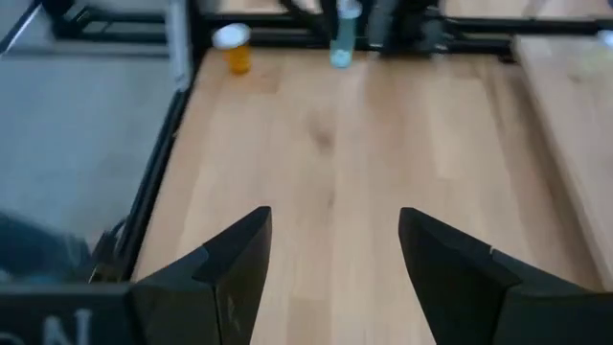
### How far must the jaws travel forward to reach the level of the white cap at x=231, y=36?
roughly 41.7 centimeters

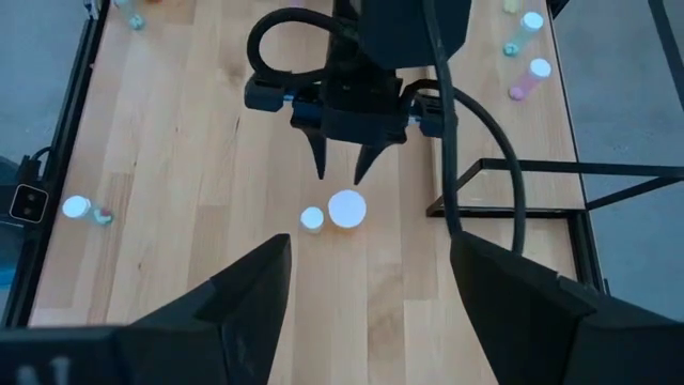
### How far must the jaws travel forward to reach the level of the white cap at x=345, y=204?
roughly 28.4 centimeters

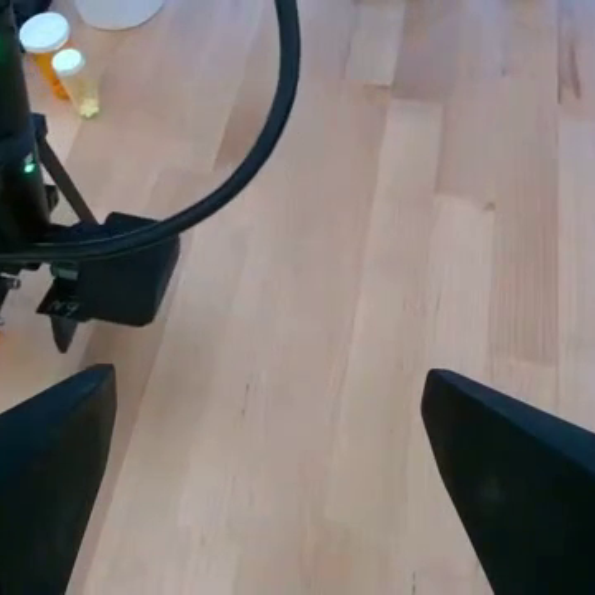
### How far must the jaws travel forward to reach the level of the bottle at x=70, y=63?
roughly 41.2 centimeters

